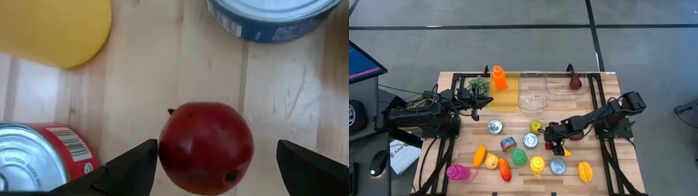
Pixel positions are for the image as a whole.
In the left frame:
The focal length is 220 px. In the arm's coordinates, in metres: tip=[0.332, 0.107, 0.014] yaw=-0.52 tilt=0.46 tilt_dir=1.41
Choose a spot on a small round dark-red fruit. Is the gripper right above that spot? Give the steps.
Small round dark-red fruit: pixel (205, 147)
Going straight down, the gripper lands at: (218, 148)
Error right in the picture ≈ -0.003 m
Error up in the picture ≈ 0.002 m
Picture right, in the arm's axes = (cos(yaw), sin(yaw)) = (cos(-0.52), sin(-0.52)) = (0.868, -0.497)
Picture up, in the arm's axes = (-sin(yaw), cos(yaw)) = (0.497, 0.868)
Move = error right * picture right + error up * picture up = -0.003 * (0.868, -0.497) + 0.002 * (0.497, 0.868) = (-0.002, 0.003) m
New position = tip + move = (0.332, 0.107) + (-0.002, 0.003) = (0.330, 0.110) m
Distance to move = sqrt((-0.002)^2 + 0.003^2) = 0.004 m
Lined up (within 0.02 m)? 0.004 < 0.02, so yes
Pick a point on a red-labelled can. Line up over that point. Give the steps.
Red-labelled can: pixel (24, 163)
Going straight down, the gripper lands at: (218, 148)
Error right in the picture ≈ -0.113 m
Error up in the picture ≈ -0.010 m
Picture right, in the arm's axes = (cos(yaw), sin(yaw)) = (cos(-0.52), sin(-0.52)) = (0.868, -0.497)
Picture up, in the arm's axes = (-sin(yaw), cos(yaw)) = (0.497, 0.868)
Move = error right * picture right + error up * picture up = -0.113 * (0.868, -0.497) + (-0.010) * (0.497, 0.868) = (-0.103, 0.047) m
New position = tip + move = (0.332, 0.107) + (-0.103, 0.047) = (0.229, 0.154) m
Distance to move = sqrt((-0.103)^2 + 0.047^2) = 0.113 m
Lined up before moving (within 0.02 m)? 0.113 >= 0.02, so no
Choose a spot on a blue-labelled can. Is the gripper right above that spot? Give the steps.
Blue-labelled can: pixel (277, 13)
Going straight down, the gripper lands at: (218, 148)
Error right in the picture ≈ 0.029 m
Error up in the picture ≈ 0.065 m
Picture right, in the arm's axes = (cos(yaw), sin(yaw)) = (cos(-0.52), sin(-0.52)) = (0.868, -0.497)
Picture up, in the arm's axes = (-sin(yaw), cos(yaw)) = (0.497, 0.868)
Move = error right * picture right + error up * picture up = 0.029 * (0.868, -0.497) + 0.065 * (0.497, 0.868) = (0.057, 0.042) m
New position = tip + move = (0.332, 0.107) + (0.057, 0.042) = (0.389, 0.149) m
Distance to move = sqrt(0.057^2 + 0.042^2) = 0.071 m
Lined up (within 0.02 m)? 0.071 >= 0.02, so no
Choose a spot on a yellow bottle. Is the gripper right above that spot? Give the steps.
Yellow bottle: pixel (47, 23)
Going straight down, the gripper lands at: (218, 148)
Error right in the picture ≈ -0.084 m
Error up in the picture ≈ 0.062 m
Picture right, in the arm's axes = (cos(yaw), sin(yaw)) = (cos(-0.52), sin(-0.52)) = (0.868, -0.497)
Picture up, in the arm's axes = (-sin(yaw), cos(yaw)) = (0.497, 0.868)
Move = error right * picture right + error up * picture up = -0.084 * (0.868, -0.497) + 0.062 * (0.497, 0.868) = (-0.042, 0.096) m
New position = tip + move = (0.332, 0.107) + (-0.042, 0.096) = (0.290, 0.203) m
Distance to move = sqrt((-0.042)^2 + 0.096^2) = 0.105 m
Lined up (within 0.02 m)? 0.105 >= 0.02, so no
